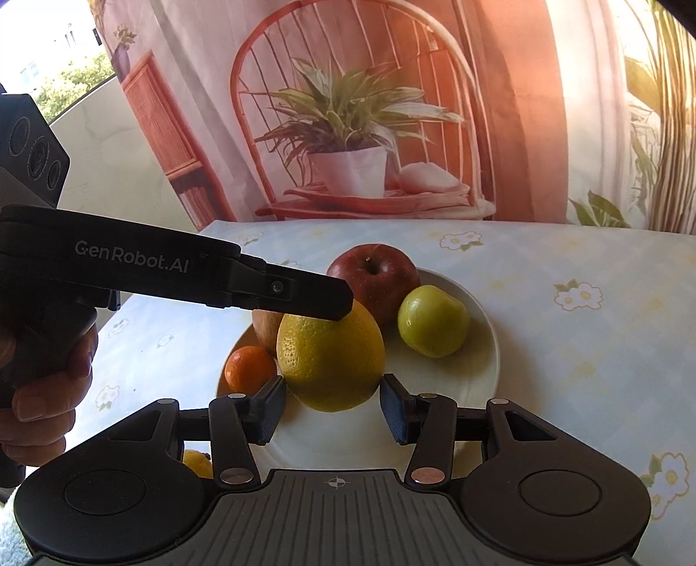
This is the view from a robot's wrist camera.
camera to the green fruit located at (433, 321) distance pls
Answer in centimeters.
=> 19.0cm
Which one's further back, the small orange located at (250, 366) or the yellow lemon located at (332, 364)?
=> The small orange
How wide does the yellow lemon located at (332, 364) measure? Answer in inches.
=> 1.8in
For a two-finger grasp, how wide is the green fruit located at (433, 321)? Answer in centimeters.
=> 4.6cm
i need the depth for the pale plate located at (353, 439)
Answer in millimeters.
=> 186mm
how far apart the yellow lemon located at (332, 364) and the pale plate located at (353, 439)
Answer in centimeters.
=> 8.3cm
